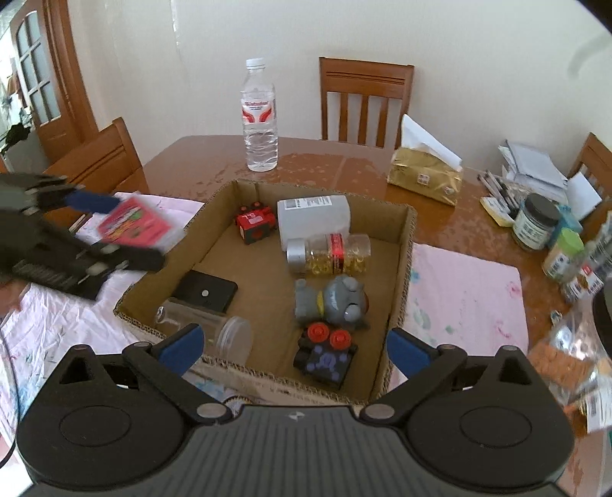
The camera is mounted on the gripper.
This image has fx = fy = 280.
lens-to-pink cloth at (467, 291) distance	31.6 centimeters
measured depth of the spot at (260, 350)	27.3 centimeters
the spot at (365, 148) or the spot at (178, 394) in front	the spot at (178, 394)
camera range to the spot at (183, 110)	132.6 centimeters
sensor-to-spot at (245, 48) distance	100.3 centimeters
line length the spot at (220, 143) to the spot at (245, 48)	76.2 centimeters
